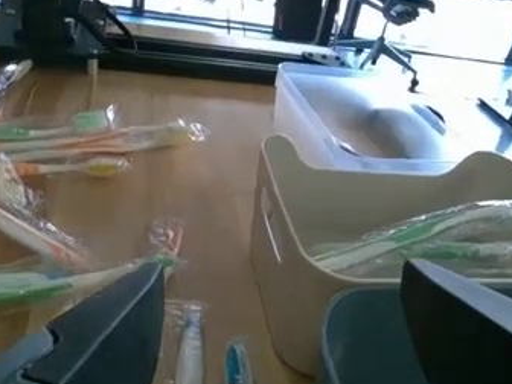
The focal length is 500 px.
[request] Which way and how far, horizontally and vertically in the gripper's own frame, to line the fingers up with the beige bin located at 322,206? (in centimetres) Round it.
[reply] In gripper coordinates, pointing the fingers straight at the beige bin located at 322,206 calls for a shift of 4 cm to the right and 8 cm down.
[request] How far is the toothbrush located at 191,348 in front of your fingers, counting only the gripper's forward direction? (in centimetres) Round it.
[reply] That'd be 12 cm.
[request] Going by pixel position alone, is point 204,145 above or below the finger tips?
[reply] Point 204,145 appears above the finger tips in the picture.
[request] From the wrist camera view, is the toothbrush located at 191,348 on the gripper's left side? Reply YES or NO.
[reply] YES.
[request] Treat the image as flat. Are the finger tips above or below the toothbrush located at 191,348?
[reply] In the image, the finger tips are above the toothbrush located at 191,348.
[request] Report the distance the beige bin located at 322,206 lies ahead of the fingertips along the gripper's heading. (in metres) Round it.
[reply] Still 0.24 m.
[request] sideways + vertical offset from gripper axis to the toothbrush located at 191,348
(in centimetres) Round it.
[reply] Shift 4 cm to the left and 12 cm down.
